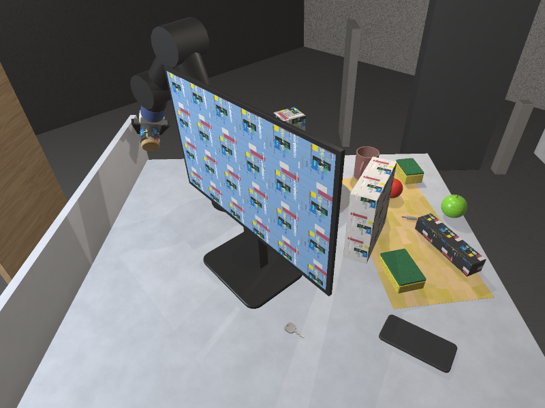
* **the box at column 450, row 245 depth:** 36 inches
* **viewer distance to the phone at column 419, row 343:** 30 inches
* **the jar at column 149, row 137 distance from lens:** 48 inches
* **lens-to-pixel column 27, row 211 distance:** 72 inches
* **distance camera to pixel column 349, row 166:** 51 inches
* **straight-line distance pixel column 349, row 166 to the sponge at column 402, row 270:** 20 inches
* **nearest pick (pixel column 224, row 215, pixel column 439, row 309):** Pixel column 439, row 309
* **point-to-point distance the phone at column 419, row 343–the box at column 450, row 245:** 11 inches
